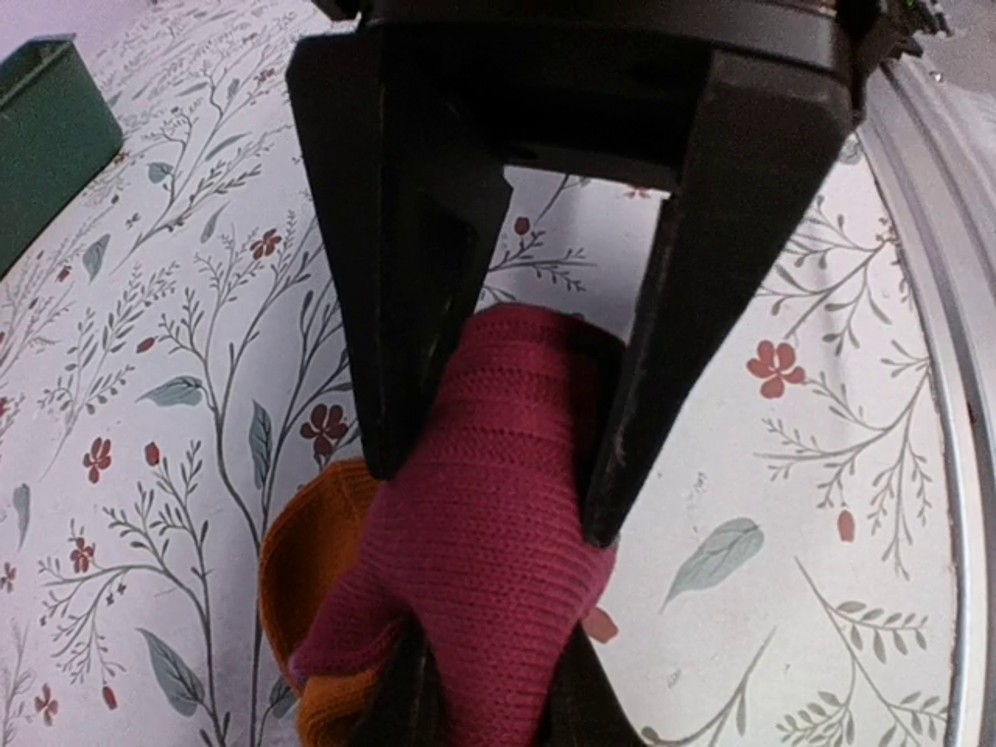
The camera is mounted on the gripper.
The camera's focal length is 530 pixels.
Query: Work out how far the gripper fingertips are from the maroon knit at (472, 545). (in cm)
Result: 3.0 cm
